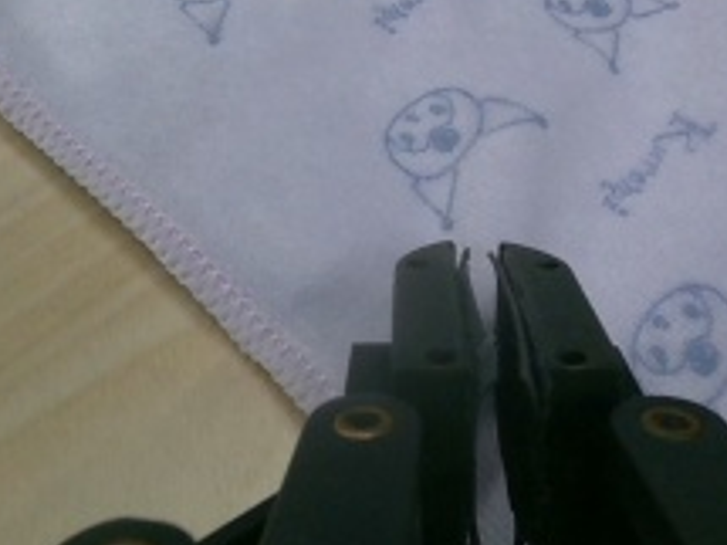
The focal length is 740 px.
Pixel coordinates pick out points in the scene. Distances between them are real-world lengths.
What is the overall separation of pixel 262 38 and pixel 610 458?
106mm

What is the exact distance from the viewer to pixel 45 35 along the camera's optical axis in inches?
5.28

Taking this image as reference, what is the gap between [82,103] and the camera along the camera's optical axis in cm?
12.5

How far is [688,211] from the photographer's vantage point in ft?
0.444

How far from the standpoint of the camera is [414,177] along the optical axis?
0.128m

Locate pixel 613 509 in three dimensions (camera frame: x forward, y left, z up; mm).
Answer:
(72, -25, -23)

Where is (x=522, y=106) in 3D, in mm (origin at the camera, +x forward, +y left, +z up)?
(143, -32, 33)

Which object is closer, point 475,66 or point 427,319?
point 427,319

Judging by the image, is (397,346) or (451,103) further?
(451,103)

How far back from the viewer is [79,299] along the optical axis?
0.110 m

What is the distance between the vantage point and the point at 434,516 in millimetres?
78

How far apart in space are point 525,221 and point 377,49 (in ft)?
0.157

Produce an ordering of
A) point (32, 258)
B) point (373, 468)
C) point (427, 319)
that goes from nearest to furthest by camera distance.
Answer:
point (373, 468) < point (427, 319) < point (32, 258)

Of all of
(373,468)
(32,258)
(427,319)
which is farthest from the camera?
(32,258)

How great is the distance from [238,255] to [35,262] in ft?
0.116

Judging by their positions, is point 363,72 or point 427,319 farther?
point 363,72

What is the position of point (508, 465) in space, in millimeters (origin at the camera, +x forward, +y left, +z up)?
(89, -18, -24)

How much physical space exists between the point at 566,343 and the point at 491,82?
79mm

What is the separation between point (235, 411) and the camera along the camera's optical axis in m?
0.096

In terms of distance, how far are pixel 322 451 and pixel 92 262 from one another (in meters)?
0.052

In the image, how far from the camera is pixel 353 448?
0.067 m

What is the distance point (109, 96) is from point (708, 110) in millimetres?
122

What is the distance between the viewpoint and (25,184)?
111 millimetres
